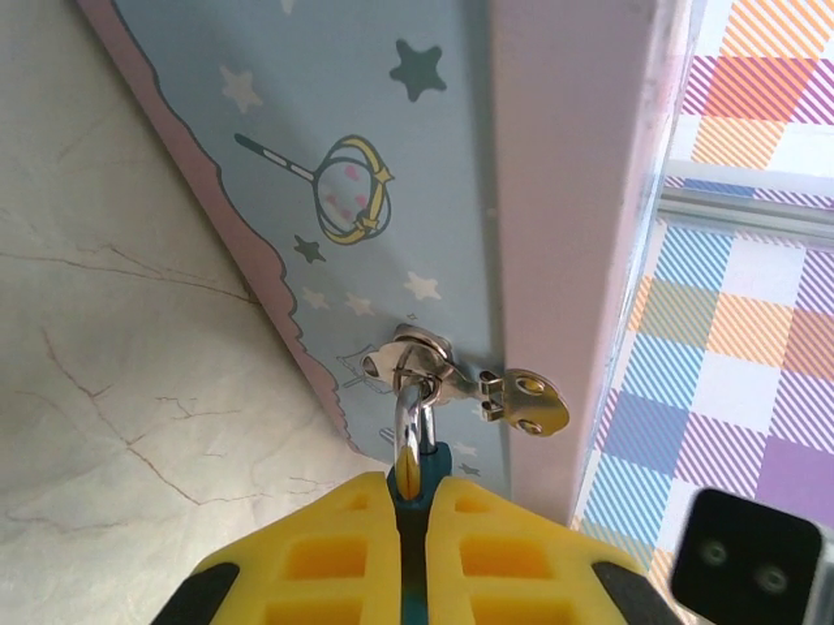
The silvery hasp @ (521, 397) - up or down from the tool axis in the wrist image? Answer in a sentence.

In the wrist camera image, pointing straight at the silvery hasp @ (521, 397) requires the gripper to move up.

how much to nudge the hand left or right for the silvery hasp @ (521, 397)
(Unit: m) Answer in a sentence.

The lateral offset of the silvery hasp @ (521, 397) from the gripper fingertips is 0.020 m to the right.

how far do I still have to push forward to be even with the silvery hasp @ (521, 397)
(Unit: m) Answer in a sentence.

Counting only the direction the gripper points, the silvery hasp @ (521, 397) is ahead of the jaw tips by 0.011 m.

